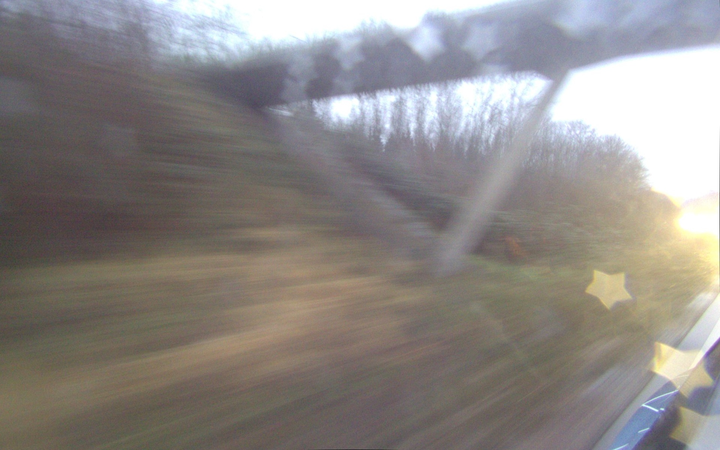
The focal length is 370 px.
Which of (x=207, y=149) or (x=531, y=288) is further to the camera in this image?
(x=531, y=288)

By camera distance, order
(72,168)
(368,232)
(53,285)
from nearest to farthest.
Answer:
(53,285), (72,168), (368,232)

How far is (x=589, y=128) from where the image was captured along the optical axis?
168ft

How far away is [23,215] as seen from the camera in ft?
16.0

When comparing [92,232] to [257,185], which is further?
[257,185]

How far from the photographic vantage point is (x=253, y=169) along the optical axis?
734cm

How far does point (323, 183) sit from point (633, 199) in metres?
23.1

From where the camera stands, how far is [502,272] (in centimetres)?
1044

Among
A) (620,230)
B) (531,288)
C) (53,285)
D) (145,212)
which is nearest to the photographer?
(53,285)

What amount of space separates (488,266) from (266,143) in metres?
7.47

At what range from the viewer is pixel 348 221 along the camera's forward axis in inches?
294

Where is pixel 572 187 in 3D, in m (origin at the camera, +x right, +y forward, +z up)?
(12.02, 20.63, 1.78)

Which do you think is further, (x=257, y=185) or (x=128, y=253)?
(x=257, y=185)

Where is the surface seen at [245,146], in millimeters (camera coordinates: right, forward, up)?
(-1997, 6776, 1305)

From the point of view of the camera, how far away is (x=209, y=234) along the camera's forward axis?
5292 millimetres

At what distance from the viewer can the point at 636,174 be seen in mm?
25549

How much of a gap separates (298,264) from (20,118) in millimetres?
3725

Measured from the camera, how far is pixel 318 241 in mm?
6227

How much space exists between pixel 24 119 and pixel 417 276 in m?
6.16

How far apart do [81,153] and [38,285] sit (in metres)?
1.62

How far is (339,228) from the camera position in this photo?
6982mm

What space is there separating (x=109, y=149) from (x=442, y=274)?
6.78 m

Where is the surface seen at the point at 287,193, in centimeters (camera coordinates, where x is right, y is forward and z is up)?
(-126, 692, 48)
